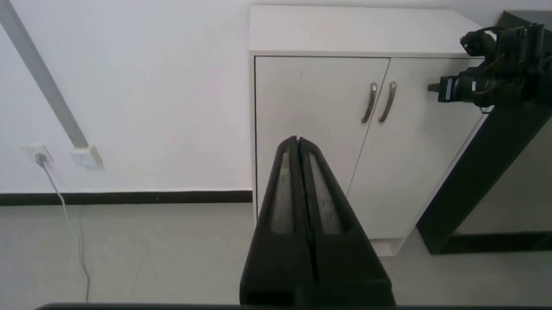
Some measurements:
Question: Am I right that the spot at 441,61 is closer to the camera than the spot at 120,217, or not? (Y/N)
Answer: Y

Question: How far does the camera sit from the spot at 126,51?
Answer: ~80.4 centimeters

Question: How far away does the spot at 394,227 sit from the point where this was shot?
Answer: ~98.5 centimeters

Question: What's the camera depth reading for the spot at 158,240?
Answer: ~113.6 centimeters

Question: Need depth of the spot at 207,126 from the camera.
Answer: ~99.7 centimeters

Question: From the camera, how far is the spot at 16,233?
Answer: ~113.4 centimeters

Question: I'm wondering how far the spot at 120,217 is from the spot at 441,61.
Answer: ~126.0 centimeters

